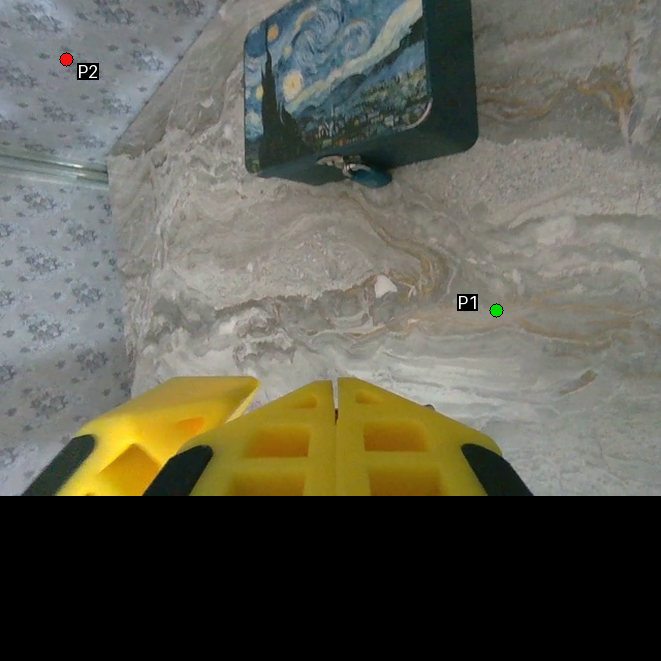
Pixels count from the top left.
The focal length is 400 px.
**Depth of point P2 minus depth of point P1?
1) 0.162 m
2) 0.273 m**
2

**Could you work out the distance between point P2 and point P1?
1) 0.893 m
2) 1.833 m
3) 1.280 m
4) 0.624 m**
4

